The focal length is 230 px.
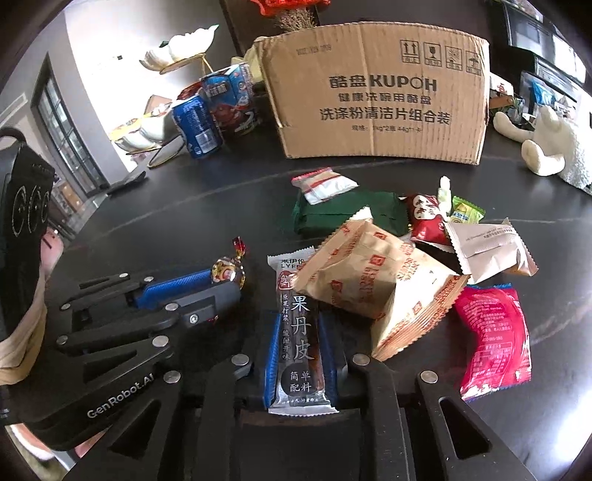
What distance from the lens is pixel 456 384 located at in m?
0.089

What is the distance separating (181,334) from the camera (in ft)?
0.277

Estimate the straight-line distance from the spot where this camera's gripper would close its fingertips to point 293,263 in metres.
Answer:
0.035

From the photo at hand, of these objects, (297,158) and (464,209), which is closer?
(464,209)

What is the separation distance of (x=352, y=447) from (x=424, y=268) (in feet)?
0.323

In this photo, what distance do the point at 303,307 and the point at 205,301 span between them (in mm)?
53

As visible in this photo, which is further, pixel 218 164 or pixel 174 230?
pixel 218 164

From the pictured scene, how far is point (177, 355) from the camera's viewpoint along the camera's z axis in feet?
0.243

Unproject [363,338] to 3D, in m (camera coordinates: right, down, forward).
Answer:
(0.035, 0.047, 0.118)

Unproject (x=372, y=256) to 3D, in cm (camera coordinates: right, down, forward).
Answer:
(3.3, 0.1, 10.0)

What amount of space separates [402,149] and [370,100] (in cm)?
6.4

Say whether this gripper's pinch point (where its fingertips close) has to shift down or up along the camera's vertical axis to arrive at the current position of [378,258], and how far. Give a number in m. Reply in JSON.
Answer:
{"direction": "up", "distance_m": 0.035}

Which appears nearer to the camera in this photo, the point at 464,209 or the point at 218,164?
the point at 464,209

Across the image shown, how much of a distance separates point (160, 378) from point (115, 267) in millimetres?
252

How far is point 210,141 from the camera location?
0.335 meters

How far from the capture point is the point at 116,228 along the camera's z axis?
29.2cm

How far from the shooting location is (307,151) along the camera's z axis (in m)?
0.243

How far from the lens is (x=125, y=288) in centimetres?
11.0

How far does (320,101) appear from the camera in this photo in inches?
7.46

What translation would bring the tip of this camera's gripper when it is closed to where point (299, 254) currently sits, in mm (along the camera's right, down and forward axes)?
(-1, -37, 23)

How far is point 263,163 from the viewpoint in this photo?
0.277 meters

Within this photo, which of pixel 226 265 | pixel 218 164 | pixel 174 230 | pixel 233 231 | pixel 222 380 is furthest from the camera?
pixel 218 164

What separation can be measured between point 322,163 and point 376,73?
4.79 inches

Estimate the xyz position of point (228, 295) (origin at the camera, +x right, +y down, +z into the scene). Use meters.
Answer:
(-0.043, 0.025, 0.131)

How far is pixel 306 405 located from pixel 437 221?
0.456 ft

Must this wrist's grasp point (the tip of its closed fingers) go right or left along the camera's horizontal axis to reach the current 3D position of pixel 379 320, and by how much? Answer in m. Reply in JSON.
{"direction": "right", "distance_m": 0.035}

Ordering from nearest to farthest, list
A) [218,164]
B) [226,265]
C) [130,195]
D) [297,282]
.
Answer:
[297,282], [226,265], [218,164], [130,195]
